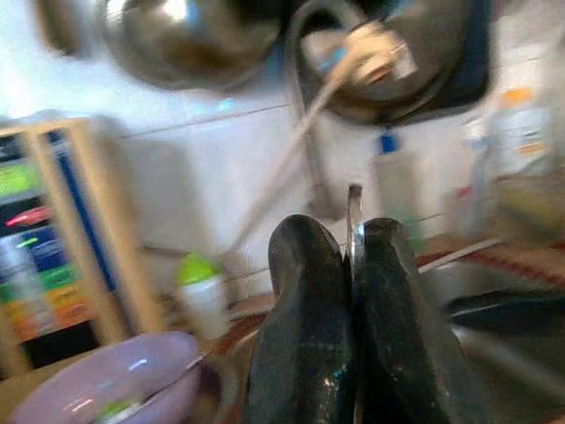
(1) Before I do anything, I need to know how wide the green cap is. Use centimeters.
Solution: The green cap is approximately 4.0 cm in width.
